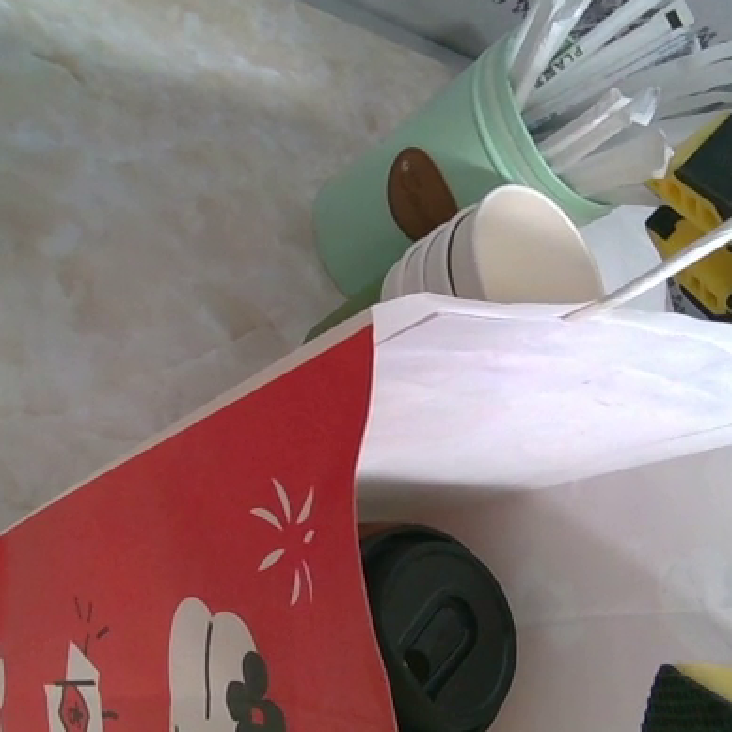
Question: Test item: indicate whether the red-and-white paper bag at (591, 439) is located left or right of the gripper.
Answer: right

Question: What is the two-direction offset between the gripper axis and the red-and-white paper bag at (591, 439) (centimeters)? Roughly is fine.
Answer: right 10, then down 4

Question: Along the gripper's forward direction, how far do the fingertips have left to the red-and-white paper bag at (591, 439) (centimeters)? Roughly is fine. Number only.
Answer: 15

